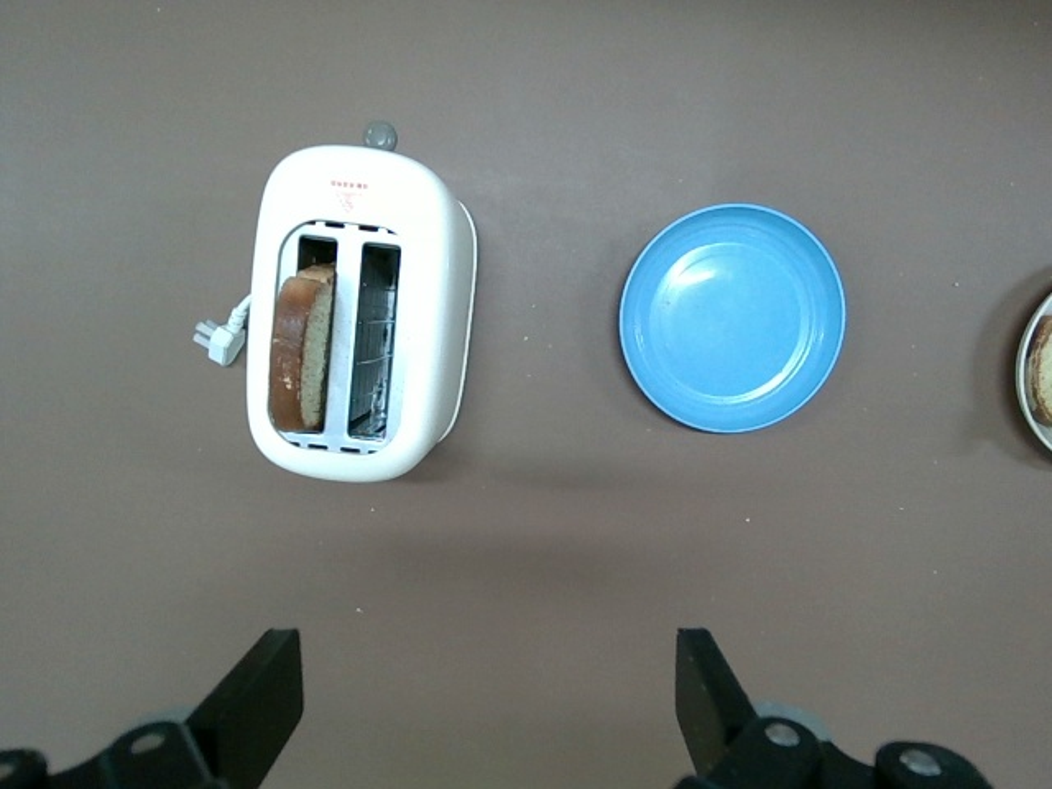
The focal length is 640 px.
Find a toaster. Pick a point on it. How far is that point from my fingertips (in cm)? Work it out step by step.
Where the fingertips would meet: pixel (491, 642), depth: about 16.4 cm
Toaster: pixel (367, 212), depth: about 40.0 cm
Ahead = object depth - fingertip depth = 40.0 - 16.4 = 23.6 cm
Right of the fingertips: about -9.3 cm
Down from the fingertips: about -18.1 cm
Distance = sqrt(ahead^2 + right^2 + down^2) = sqrt(23.6^2 + (-9.3)^2 + (-18.1)^2) = 31.2 cm
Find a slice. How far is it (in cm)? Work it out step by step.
Position in the image: (298, 341)
Edge pixels: (293, 431), (307, 269)
Size in the image = sqrt((307 - 293)^2 + (431 - 269)^2) = 163 px
True size: about 10.1 cm
Depth = focal length * true size / size in the image = 640 * 10.1 / 163 = 39.7 cm
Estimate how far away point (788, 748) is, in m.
0.10
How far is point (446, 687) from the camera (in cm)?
61.7
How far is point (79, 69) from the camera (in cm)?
54.2
